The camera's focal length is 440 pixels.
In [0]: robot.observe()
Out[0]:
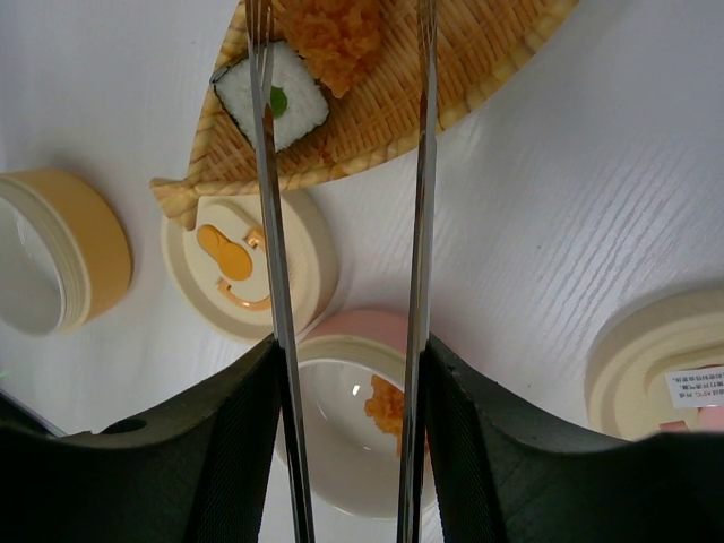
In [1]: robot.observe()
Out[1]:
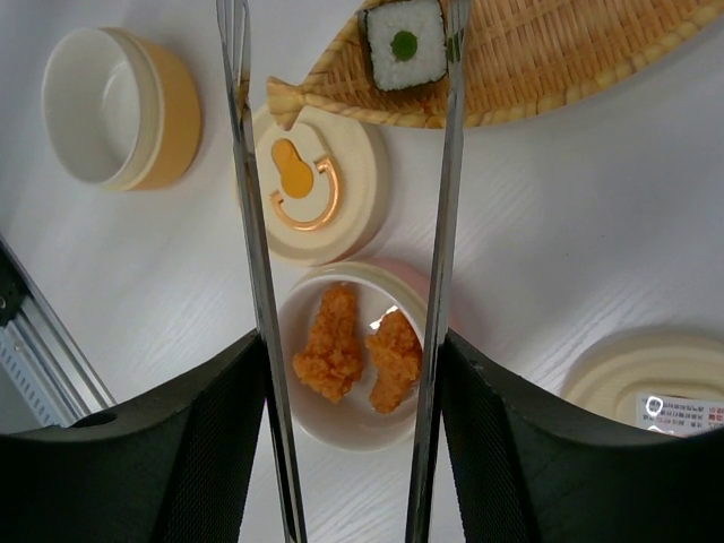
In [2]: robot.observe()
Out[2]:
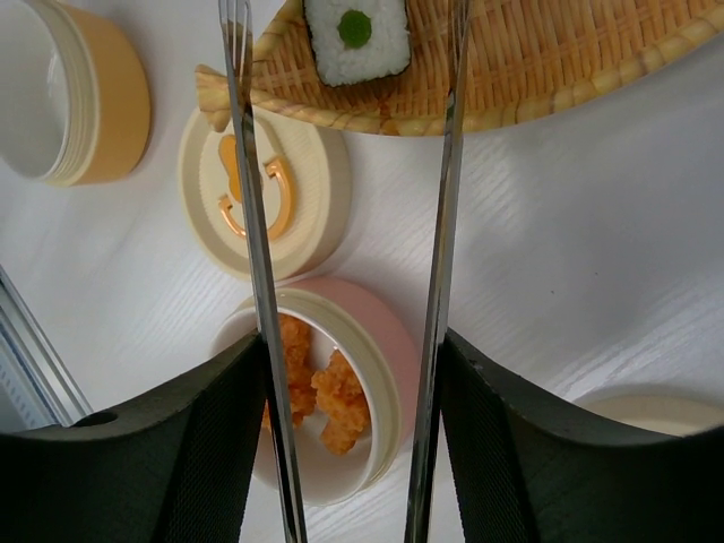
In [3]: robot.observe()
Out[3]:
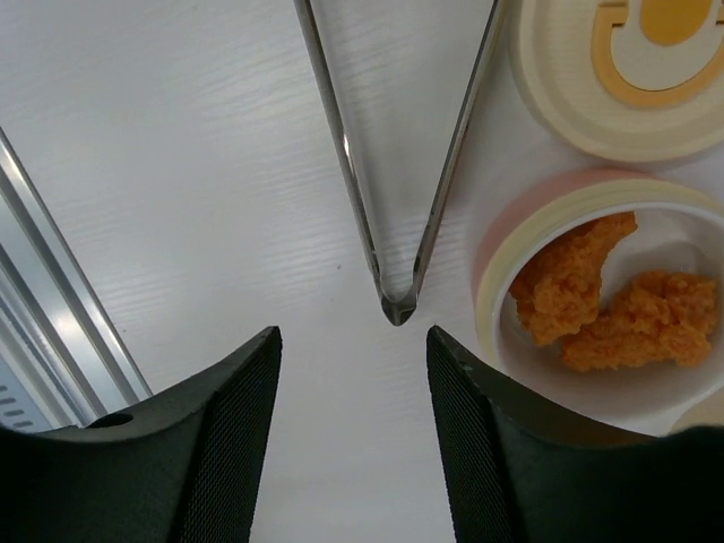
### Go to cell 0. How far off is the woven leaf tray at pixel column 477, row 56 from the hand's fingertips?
12.2 centimetres

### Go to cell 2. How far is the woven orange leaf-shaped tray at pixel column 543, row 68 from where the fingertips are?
12.8 centimetres

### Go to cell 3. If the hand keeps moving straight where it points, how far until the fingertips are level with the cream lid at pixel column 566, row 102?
9.8 centimetres

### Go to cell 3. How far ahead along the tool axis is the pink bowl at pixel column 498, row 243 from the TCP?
5.7 centimetres

